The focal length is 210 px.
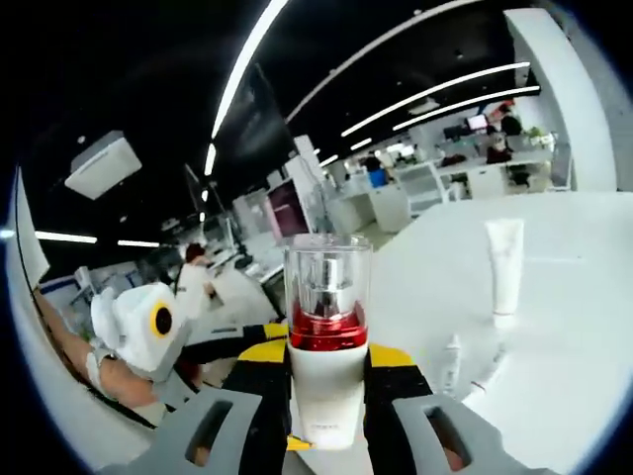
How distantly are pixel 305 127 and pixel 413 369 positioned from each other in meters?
4.999

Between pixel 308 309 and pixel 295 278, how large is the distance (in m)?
0.015

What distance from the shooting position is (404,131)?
13.459 ft

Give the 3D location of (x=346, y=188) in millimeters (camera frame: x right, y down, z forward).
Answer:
(300, -1032, 3541)

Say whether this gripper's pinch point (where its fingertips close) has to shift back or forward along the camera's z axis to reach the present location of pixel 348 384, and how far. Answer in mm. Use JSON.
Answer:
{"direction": "back", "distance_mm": 38}

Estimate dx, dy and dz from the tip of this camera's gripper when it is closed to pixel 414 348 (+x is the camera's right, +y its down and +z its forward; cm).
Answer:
(13.7, 12.0, 18.4)

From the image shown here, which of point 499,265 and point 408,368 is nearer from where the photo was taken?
point 408,368

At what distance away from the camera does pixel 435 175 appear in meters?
1.645

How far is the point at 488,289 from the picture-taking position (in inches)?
13.39

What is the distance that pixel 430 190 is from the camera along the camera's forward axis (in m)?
1.791

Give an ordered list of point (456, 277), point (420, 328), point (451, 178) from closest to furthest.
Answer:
point (420, 328), point (456, 277), point (451, 178)

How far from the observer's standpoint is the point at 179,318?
0.465 feet

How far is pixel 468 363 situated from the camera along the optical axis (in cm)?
20.8

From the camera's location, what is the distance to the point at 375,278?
1.997ft

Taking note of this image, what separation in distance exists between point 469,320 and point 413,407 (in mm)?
354

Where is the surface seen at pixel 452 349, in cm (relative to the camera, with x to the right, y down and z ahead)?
(17.9, 14.9, 24.1)

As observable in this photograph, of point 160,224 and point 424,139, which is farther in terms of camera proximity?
point 424,139

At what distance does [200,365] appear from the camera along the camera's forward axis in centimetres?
15.3

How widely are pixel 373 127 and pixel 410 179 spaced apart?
3.360 meters

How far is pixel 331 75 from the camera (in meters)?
2.324

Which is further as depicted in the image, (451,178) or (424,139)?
(424,139)

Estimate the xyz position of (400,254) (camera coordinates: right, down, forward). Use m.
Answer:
(0.240, 0.024, 0.684)

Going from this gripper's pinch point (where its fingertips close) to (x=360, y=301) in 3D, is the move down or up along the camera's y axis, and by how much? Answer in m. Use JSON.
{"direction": "up", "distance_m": 0.032}

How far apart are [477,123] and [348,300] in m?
5.079

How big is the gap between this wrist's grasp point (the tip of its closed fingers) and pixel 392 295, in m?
0.397

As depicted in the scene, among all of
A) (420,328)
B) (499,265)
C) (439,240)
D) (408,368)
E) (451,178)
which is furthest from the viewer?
(451,178)

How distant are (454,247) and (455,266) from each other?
0.111m
